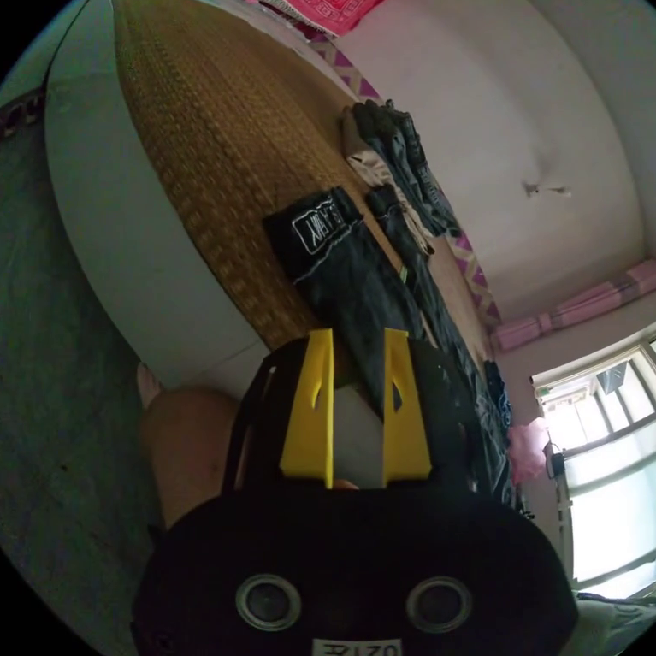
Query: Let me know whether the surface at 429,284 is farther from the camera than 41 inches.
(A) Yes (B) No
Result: B
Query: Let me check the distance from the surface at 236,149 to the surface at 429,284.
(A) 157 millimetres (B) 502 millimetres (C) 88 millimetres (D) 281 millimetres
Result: B
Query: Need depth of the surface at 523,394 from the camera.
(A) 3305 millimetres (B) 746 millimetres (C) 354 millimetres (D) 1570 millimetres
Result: D
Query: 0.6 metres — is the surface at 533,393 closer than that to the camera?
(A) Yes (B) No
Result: B
